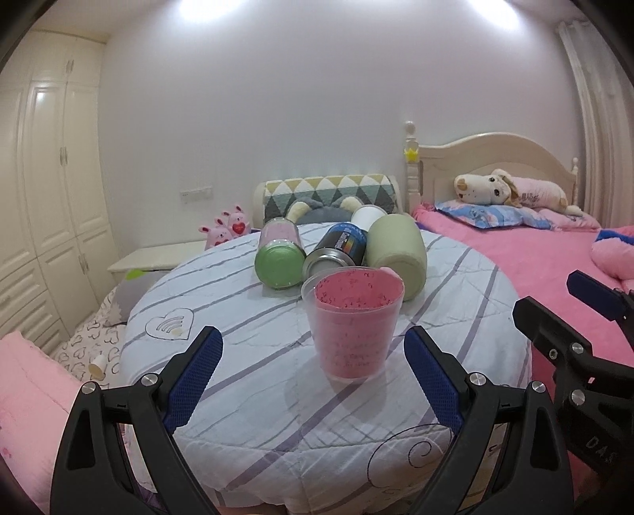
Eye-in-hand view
Moving the cup and the green-bottomed jar only sideways so that one eclipses the other as seen from the camera, which does the eclipsing, the green-bottomed jar or the cup?
Answer: the cup
If the wrist camera were aimed at the green-bottomed jar, which way should it pan to aim at the pale green cylinder seen at x=396, y=247, left or right?
Answer: right
If an outpainting tool extended the scene outward past the pale green cylinder seen at x=396, y=247, away from the green-bottomed jar, which border would grow, left or right?
Answer: right
If y grows downward from the top of the photo, does the pale green cylinder seen at x=396, y=247 have a smaller y than the cup?
Answer: yes
